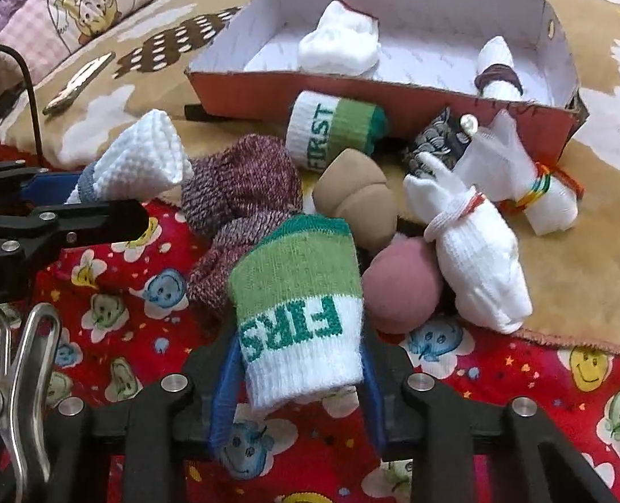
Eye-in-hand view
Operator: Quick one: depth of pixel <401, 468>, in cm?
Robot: 11.8cm
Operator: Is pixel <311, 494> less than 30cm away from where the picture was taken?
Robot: yes
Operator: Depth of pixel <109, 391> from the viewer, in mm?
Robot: 172mm
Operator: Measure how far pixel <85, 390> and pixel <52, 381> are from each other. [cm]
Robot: 2.4cm
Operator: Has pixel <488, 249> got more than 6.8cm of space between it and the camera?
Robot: yes
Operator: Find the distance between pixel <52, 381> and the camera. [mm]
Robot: 154mm
